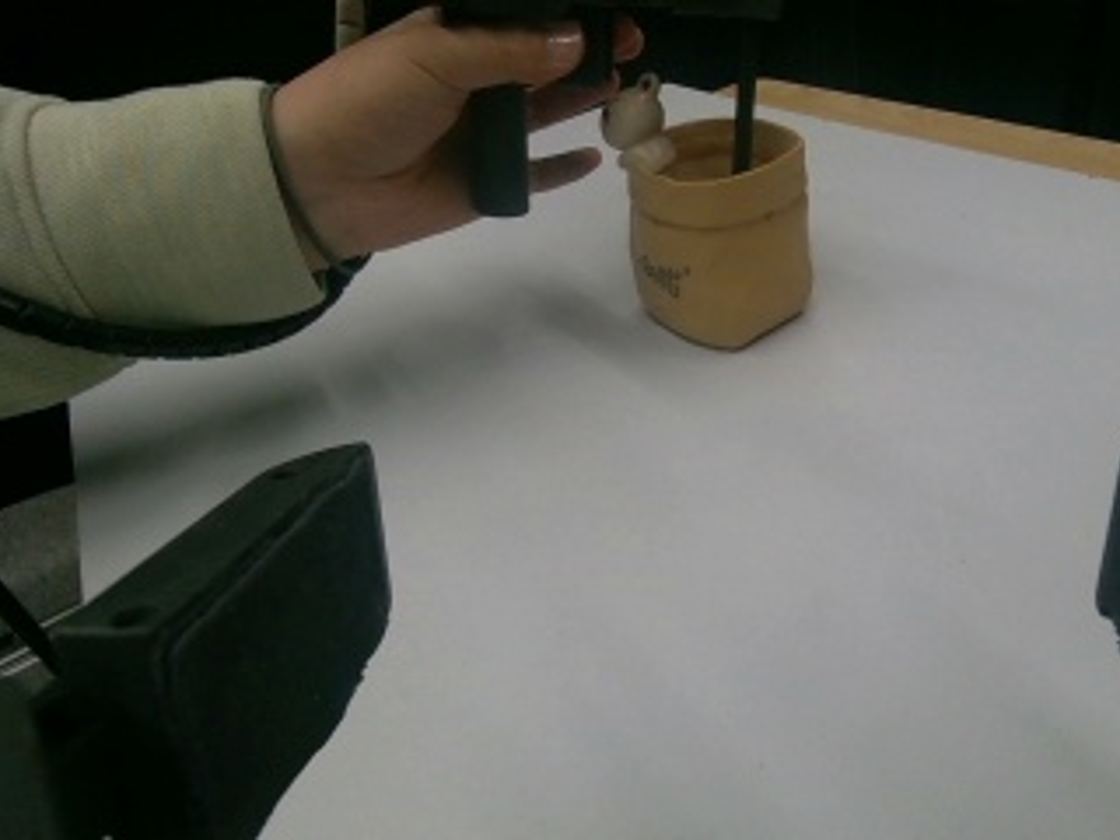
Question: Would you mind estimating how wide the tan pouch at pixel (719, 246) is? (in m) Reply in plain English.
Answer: Just about 0.074 meters.

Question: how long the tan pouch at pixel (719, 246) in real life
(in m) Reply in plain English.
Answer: Best guess, 0.106 meters.

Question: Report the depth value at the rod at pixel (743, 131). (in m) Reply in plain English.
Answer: The camera is 0.317 meters from the rod at pixel (743, 131).

